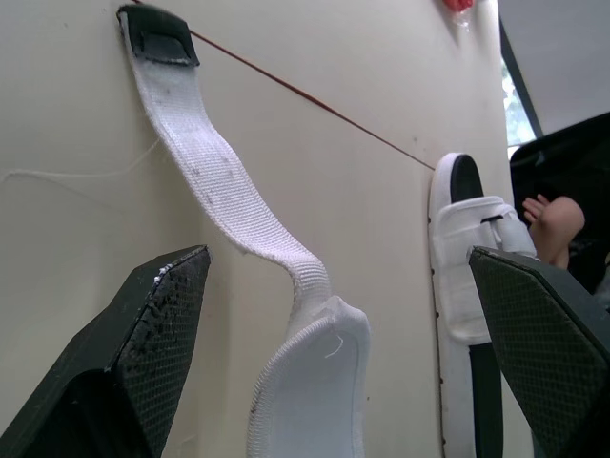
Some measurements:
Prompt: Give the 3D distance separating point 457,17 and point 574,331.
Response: 18.0in

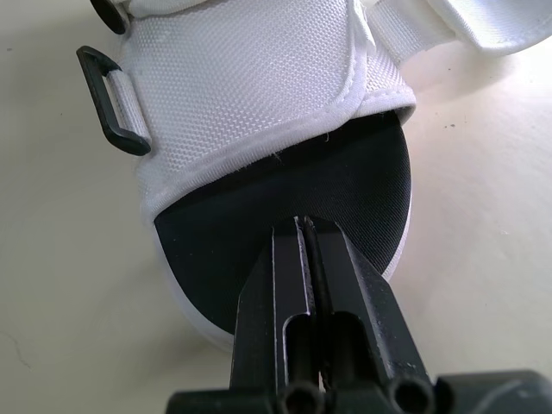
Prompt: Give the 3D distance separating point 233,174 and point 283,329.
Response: 2.3in

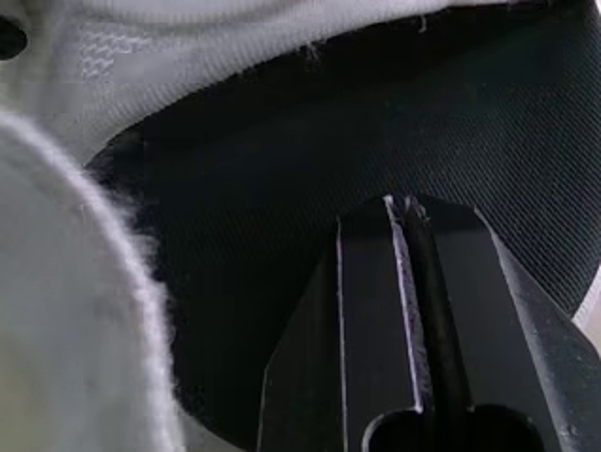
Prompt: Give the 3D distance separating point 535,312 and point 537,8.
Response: 2.6in

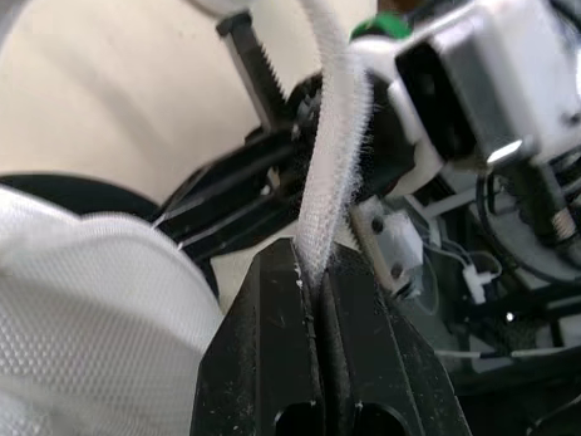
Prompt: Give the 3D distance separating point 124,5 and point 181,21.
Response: 1.4in

